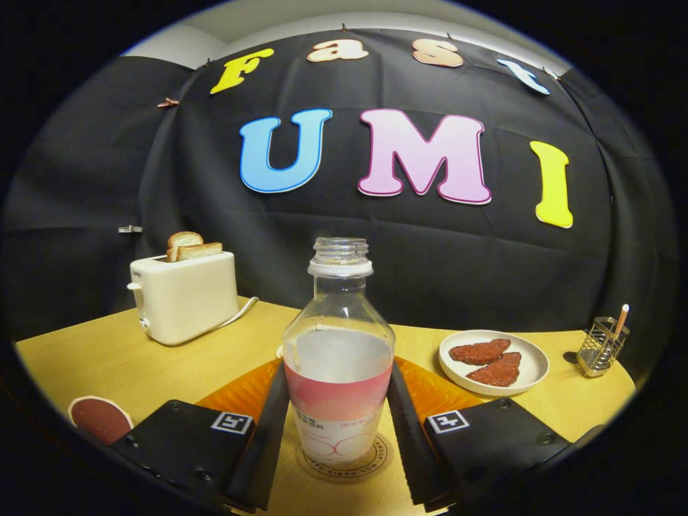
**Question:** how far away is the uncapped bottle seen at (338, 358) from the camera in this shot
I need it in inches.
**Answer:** 3.8

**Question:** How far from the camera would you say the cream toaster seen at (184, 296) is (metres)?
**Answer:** 0.343

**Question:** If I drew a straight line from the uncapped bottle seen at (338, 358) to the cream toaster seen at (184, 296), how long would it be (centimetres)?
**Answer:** 37.5

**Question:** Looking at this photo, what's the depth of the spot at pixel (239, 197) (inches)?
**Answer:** 27.1

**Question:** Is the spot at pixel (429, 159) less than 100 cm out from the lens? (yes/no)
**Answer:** yes

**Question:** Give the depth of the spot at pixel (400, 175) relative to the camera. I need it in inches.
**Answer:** 21.8

